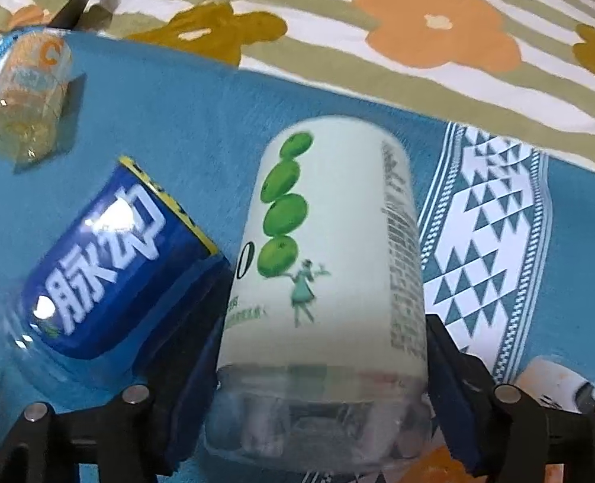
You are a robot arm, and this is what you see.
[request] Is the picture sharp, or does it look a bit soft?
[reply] It looks a bit soft, and the small print on the labels is hard to read.
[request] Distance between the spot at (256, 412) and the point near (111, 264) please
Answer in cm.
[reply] 7 centimeters
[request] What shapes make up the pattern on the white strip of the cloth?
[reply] The pattern is made up of small blue triangles.
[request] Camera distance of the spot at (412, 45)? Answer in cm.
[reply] 47 centimeters
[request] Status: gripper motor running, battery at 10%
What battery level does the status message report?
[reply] 10%
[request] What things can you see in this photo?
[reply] There are several plastic bottles, a blue cloth with a patterned strip, a floral striped fabric and dark gripper fingers.
